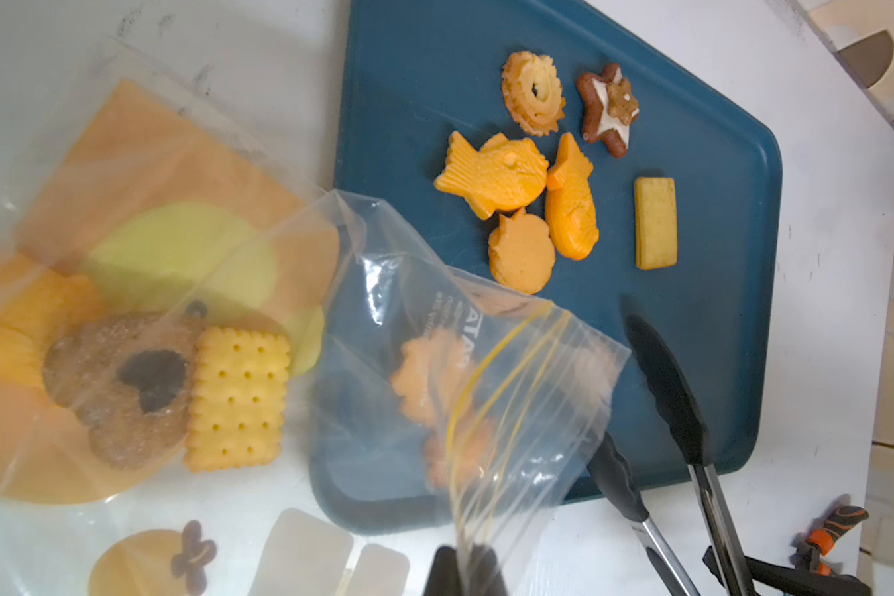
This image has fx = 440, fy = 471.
(1) Facing the lens head-on, would the square yellow cracker at x=240, y=366 be off to your right or left?
Solution: right
(2) Which side of centre, right or left, is the only one the square yellow cracker at x=240, y=366 is present in?
Solution: left
